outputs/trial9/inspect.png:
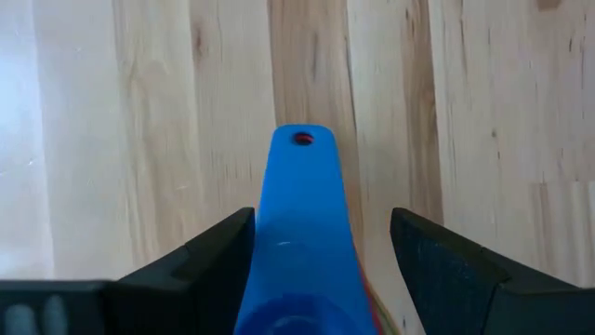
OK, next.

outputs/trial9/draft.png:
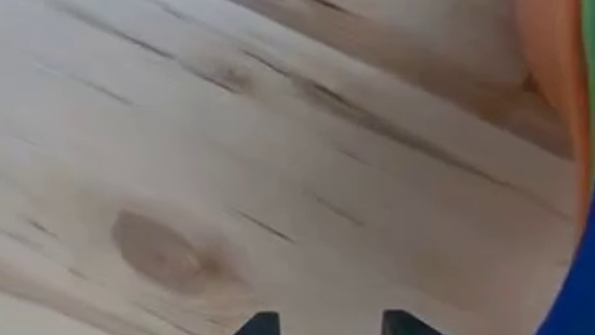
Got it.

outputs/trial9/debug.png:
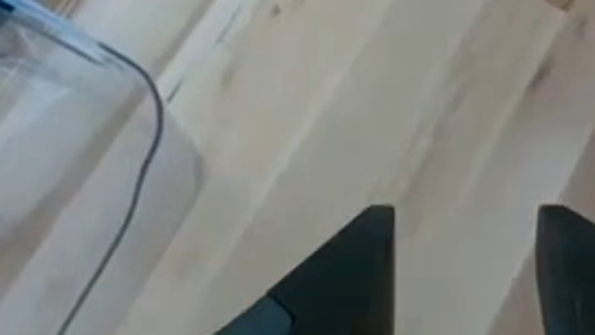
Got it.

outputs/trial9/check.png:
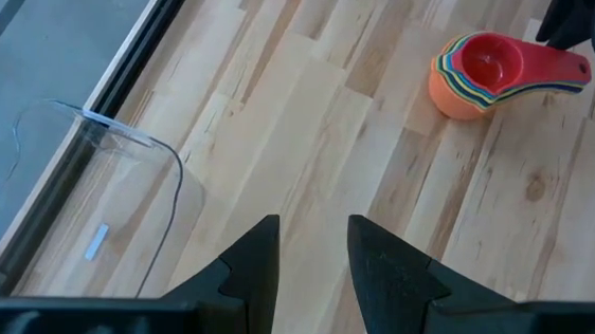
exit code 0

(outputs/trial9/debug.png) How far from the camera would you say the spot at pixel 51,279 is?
Its depth is about 15.7 inches.

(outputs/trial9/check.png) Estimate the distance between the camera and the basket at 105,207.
It's 15.0 inches away.

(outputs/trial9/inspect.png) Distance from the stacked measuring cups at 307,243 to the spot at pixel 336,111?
About 3.5 inches, straight-line.

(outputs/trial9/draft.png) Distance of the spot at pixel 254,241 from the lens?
Estimated at 6.0 inches.

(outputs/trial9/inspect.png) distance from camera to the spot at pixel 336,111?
Maybe 6.6 inches.

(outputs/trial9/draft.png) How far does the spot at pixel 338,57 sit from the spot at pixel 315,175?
About 1.1 inches, straight-line.

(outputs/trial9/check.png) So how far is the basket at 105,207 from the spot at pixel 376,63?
I get 14.1 inches.

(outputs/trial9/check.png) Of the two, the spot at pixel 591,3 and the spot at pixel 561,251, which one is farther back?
The spot at pixel 561,251 is the more distant one.

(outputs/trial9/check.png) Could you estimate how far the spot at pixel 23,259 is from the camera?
14.3 inches from the camera.

